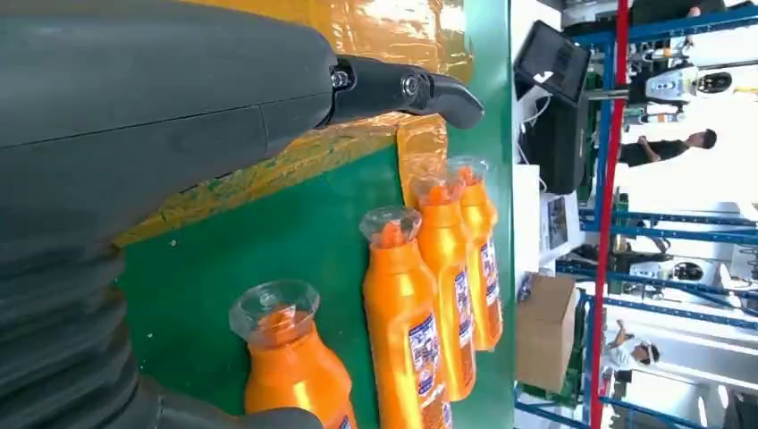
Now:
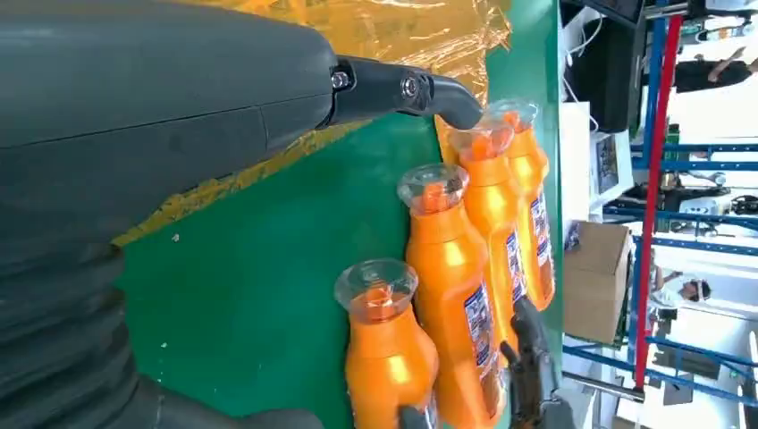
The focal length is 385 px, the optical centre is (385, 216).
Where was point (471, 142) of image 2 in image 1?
[429, 190]
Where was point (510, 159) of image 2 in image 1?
[463, 207]
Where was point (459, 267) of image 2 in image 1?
[408, 298]
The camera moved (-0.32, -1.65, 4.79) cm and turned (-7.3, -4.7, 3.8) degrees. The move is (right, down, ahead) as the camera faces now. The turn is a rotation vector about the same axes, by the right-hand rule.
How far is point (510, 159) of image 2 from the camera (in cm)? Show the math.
In image 1: (463, 207)
Lens distortion: small
With the camera's turn undone = (463, 207) rotated by (7.3, 4.7, -3.8) degrees = (495, 150)
Parallax in x = 495 − 510 = -15 px
Pixels from centre = 495 − 385 = 110 px
Depth = (focal length × move right − pixels from centre × move ahead) ÷ parallax = (385 × (-0.32) − 110 × 4.79) ÷ (-15) = (-123.2 − 526.9) ÷ (-15) = -650.1 ÷ (-15) = 43.3 cm
